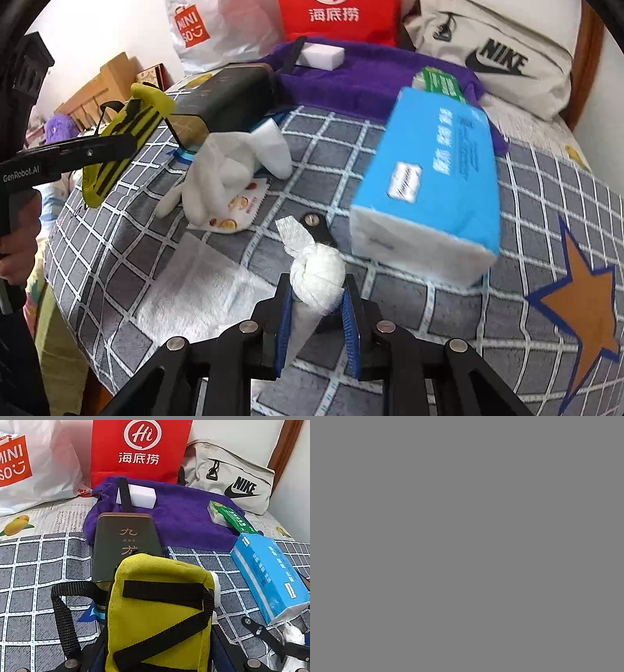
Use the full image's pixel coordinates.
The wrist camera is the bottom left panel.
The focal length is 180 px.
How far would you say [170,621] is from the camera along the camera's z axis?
0.315ft

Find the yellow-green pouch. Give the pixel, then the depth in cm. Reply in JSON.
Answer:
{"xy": [162, 636], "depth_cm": 8.7}

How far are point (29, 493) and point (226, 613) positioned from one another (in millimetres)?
415

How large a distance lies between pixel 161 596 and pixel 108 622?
0.110 feet

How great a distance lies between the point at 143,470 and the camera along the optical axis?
0.428m

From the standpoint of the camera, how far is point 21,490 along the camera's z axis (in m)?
0.281

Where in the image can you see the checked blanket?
[2,582]

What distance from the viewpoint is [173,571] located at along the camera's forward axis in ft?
0.351

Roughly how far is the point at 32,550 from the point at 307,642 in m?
0.411

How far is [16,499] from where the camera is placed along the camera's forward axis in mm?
293

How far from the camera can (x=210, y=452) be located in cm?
45.0

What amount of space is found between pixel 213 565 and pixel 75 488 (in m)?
0.339

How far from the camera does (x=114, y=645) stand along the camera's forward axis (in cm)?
8.6

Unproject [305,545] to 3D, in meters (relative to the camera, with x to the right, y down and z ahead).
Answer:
(0.474, -0.029, 0.435)

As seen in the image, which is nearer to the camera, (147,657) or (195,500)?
(147,657)

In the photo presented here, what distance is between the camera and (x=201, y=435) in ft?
1.683

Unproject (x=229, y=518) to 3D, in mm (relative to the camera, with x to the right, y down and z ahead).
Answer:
(158, -63, 366)

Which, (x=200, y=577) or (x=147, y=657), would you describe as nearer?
(x=147, y=657)

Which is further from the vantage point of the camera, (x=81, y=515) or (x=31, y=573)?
(x=81, y=515)
